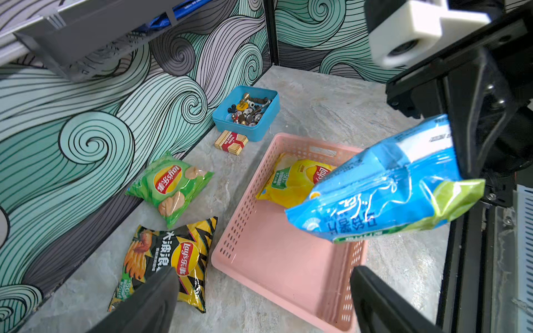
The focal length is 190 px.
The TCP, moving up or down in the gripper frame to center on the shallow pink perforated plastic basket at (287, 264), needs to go 26.4 centimeters down.
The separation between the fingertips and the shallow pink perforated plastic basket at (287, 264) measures 34.1 centimeters.
